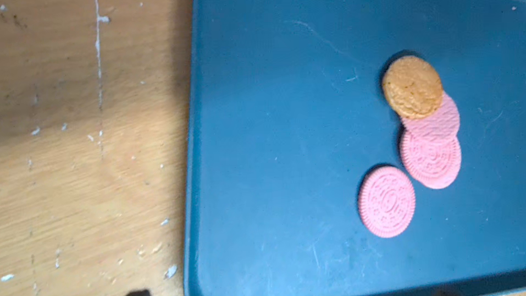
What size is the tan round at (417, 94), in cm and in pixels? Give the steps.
True size ≈ 4.2 cm
Endpoints: (392, 61), (432, 113)
Size in pixels = √((432 - 392)² + (113 - 61)²) = 66 px
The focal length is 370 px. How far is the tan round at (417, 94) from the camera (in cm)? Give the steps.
Depth = focal length · true size / size in pixels = 370 · 4.2 / 66 = 23.5 cm
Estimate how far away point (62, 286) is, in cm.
18.0
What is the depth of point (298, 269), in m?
0.222
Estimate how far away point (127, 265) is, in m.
0.191
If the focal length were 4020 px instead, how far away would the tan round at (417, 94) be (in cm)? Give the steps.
Depth = focal length · true size / size in pixels = 4020 · 4.2 / 66 = 255.8 cm
